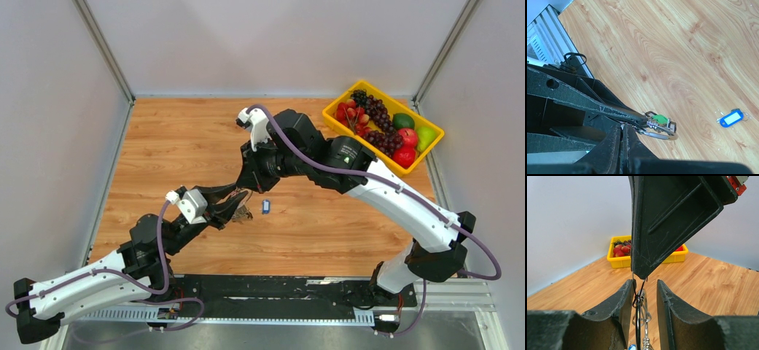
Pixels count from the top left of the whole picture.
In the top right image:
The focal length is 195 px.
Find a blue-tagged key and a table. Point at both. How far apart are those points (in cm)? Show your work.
Blue-tagged key: at (731, 118), depth ≈ 41.2 cm
Table: at (703, 50), depth ≈ 44.8 cm
Gap across the image ≈ 16.1 cm
Depth gap = 44.8 - 41.2 = 3.6 cm
Straight-line distance = √(gap across the image² + depth gap²) = √(16.1² + 3.6²) = 16.5 cm
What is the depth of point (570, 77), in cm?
18.1
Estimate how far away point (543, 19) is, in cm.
64.0
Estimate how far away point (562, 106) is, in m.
0.18
